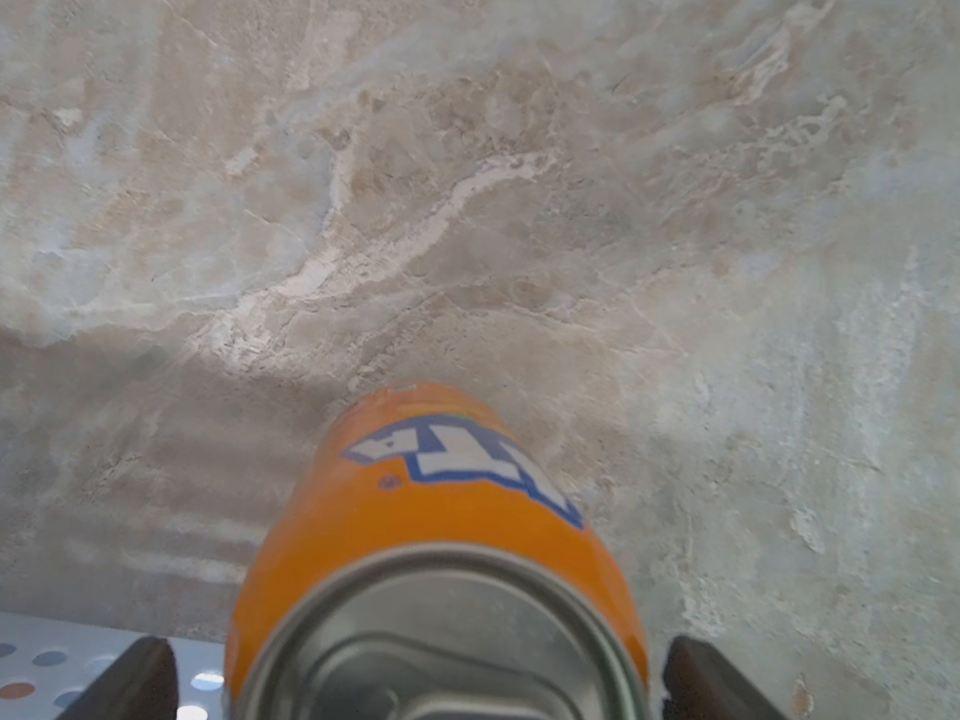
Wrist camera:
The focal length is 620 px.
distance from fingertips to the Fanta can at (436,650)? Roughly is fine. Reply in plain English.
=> The Euclidean distance from the gripper fingertips to the Fanta can at (436,650) is 0.02 m.
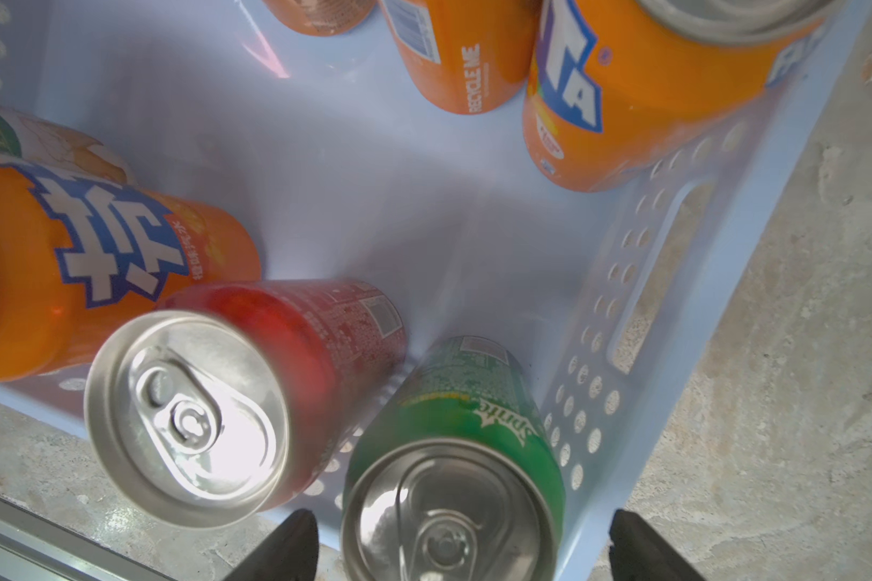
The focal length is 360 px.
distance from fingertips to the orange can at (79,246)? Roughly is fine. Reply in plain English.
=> The Euclidean distance from the gripper fingertips to the orange can at (79,246) is 0.14 m.
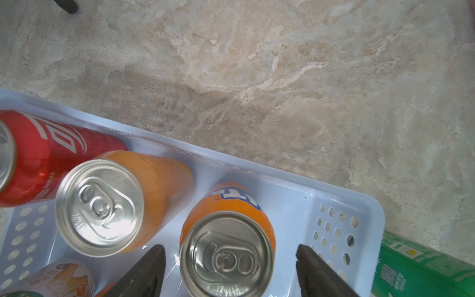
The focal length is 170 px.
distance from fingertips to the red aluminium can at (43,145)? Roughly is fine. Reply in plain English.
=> The Euclidean distance from the gripper fingertips to the red aluminium can at (43,145) is 0.15 m.
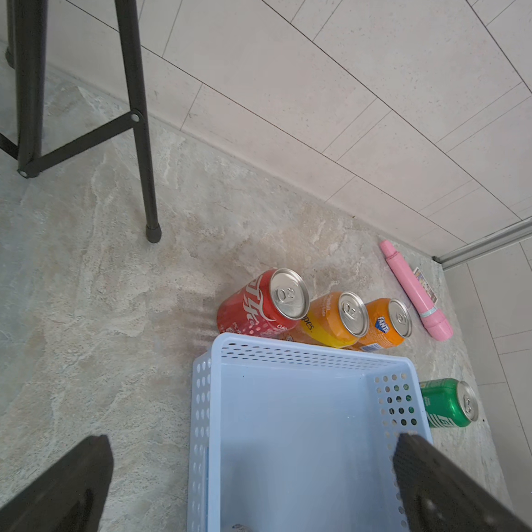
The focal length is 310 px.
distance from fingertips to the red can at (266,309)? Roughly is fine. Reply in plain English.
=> The Euclidean distance from the gripper fingertips to the red can at (266,309) is 0.21 m.
